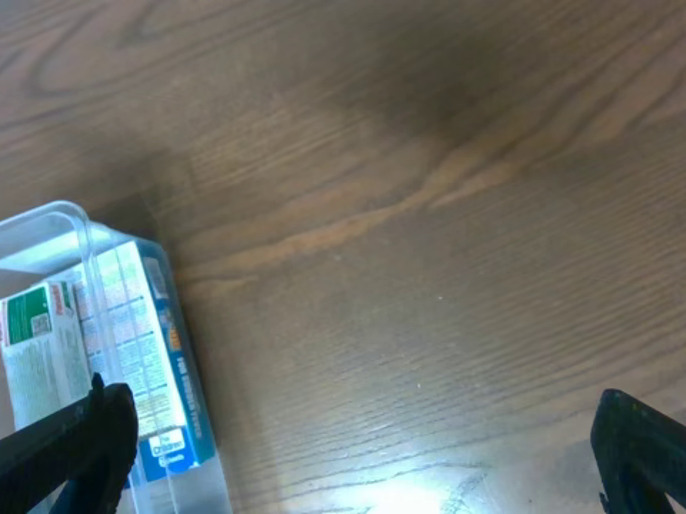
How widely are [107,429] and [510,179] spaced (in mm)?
297

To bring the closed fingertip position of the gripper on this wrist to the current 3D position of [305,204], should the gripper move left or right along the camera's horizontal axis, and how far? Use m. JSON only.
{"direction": "left", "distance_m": 0.032}

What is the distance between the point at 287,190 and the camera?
14.15 inches

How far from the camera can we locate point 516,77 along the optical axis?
0.328m

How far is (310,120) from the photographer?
14.23 inches

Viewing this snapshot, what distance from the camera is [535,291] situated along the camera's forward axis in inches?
12.19

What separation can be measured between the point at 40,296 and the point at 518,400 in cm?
33.4

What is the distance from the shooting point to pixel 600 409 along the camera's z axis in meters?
0.093

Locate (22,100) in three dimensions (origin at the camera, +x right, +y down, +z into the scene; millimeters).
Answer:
(-291, -142, 429)

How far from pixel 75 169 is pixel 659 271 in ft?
1.512

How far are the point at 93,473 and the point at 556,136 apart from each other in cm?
32.7

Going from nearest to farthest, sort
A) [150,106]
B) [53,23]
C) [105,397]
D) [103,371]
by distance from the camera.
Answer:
[105,397] < [103,371] < [150,106] < [53,23]

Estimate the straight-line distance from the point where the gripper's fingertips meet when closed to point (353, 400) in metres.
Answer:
0.246

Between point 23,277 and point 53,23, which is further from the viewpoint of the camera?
point 53,23

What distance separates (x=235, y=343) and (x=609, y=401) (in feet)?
0.989

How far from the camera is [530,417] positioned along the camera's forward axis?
0.302 meters

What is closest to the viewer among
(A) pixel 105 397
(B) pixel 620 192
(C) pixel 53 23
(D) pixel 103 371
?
(A) pixel 105 397

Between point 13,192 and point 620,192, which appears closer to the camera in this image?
point 620,192

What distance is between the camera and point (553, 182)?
12.37 inches

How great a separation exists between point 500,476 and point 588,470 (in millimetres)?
55

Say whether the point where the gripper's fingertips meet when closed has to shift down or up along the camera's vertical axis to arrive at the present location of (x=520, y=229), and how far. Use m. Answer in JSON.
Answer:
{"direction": "up", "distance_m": 0.054}

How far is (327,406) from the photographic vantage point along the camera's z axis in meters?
0.335

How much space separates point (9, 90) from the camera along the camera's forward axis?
0.434 metres

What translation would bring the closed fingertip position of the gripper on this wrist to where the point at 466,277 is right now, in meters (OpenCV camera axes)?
(0.083, -0.020, 0.226)

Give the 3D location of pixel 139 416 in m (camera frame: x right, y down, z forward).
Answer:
(-0.144, 0.113, 0.333)

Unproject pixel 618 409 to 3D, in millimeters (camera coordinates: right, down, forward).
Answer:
(52, 29, 86)

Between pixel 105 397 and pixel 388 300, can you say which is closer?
pixel 105 397
